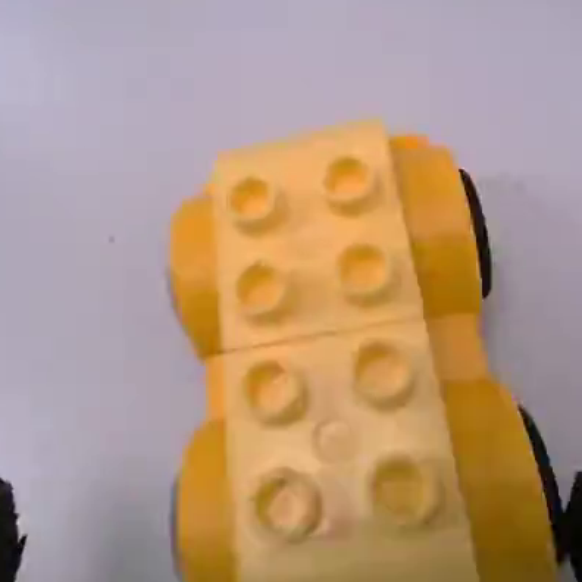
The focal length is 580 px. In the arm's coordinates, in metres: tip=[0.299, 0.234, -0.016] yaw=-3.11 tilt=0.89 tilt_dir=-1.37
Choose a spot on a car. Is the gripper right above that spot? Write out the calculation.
Car: at (331, 376)
Spot straight below the gripper: (294, 507)
Offset right in the image ≈ 0.010 m
Offset up in the image ≈ 0.018 m
Image right, in the arm's axes = (cos(yaw), sin(yaw)) = (cos(-3.11), sin(-3.11)) = (-1.000, -0.032)
Image up, in the arm's axes = (-sin(yaw), cos(yaw)) = (0.032, -1.000)
Move = offset right × image right + offset up × image up = 0.010 × (-1.000, -0.032) + 0.018 × (0.032, -1.000) = (-0.009, -0.018) m
Target = tip + move = (0.299, 0.234) + (-0.009, -0.018) = (0.290, 0.216) m
Length of the move = √((-0.009)² + (-0.018)²) = 0.02012 m
Lined up (within 0.02 m)? 0.02012 ≥ 0.02, so no
